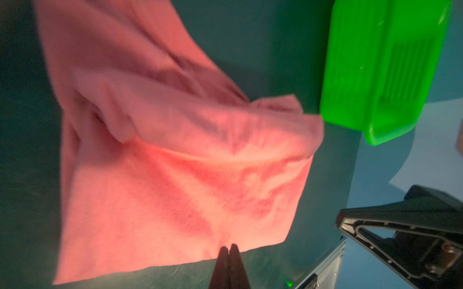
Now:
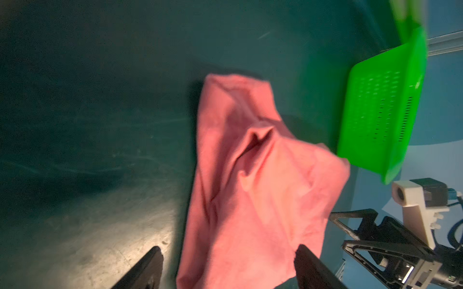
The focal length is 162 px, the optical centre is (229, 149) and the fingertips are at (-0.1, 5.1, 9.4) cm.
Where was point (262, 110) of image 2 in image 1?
[169, 44]
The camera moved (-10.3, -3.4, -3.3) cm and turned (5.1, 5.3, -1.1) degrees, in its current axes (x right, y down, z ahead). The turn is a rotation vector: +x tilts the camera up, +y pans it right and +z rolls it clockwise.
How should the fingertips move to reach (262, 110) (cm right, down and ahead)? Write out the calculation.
Same point in image 1: (169, 44)
Lens distortion: small
With the camera's turn undone = (169, 44) rotated by (-5.1, -5.3, 1.1) degrees = (157, 59)
Shift in x = 157 - 262 = -105 px
Pixels from centre = 157 - 229 = -72 px
Depth = (focal length * move right - pixels from centre * move ahead) / shift = (162 * (-10.3) - (-72) * (-3.3)) / (-105) = (-1668.6 - 237.6) / (-105) = -1906.2 / (-105) = 18.2 cm
Right of the camera ~ 3.6 cm
Down from the camera ~ -4.1 cm
From the fingertips = (right, down, depth) - fingertips = (3.6, -4.1, 18.2) - (-0.1, 5.1, 9.4) = (3.7, -9.2, 8.8) cm
If I closed now, would that point be between the fingertips? no
